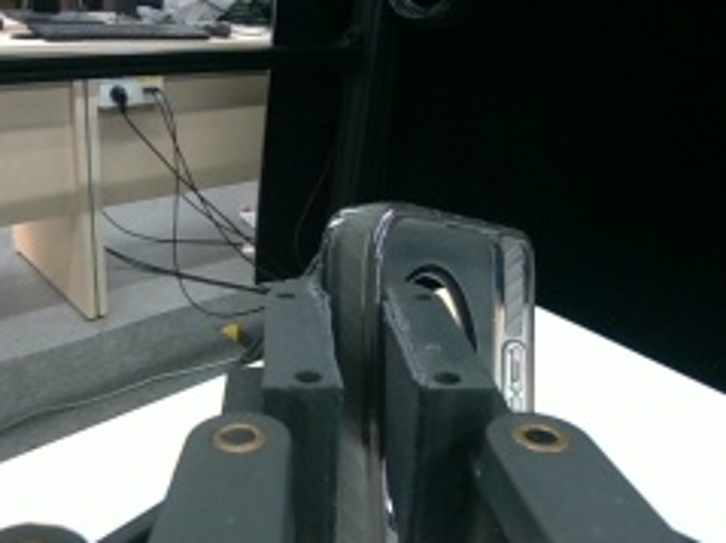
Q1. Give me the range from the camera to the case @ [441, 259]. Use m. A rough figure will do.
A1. 0.13 m.

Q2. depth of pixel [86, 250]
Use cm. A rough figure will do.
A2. 171 cm.

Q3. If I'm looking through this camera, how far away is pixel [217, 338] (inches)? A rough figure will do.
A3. 71 in.

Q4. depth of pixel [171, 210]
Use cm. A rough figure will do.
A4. 251 cm.

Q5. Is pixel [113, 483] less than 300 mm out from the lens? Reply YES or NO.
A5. NO.

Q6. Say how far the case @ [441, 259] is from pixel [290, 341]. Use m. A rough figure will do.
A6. 0.05 m.

